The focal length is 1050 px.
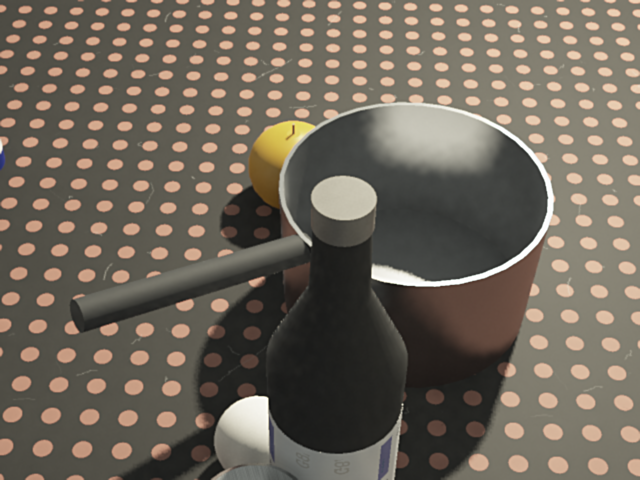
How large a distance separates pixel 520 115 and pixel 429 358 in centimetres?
35.2

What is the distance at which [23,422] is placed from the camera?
75.3 cm

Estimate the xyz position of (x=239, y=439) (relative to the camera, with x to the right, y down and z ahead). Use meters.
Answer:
(-0.053, 0.130, 0.685)

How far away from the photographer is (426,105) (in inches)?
32.97

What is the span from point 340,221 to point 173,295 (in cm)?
22.9

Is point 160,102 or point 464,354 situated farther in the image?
point 160,102

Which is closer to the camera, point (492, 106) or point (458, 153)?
point (458, 153)

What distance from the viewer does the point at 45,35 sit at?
110.1 cm

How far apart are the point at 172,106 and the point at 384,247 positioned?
10.90 inches

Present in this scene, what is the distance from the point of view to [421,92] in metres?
1.041

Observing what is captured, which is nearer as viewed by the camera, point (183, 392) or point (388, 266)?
point (183, 392)

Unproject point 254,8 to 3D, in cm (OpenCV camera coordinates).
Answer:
(-7.1, -25.3, 114.4)

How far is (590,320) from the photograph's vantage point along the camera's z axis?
2.727 feet

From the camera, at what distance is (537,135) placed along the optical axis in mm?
996

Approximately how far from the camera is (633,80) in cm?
106.1

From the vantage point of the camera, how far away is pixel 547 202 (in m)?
0.766

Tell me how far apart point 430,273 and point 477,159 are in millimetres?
100

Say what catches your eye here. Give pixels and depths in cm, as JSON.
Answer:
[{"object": "pot", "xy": [424, 231], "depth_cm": 89.4}]
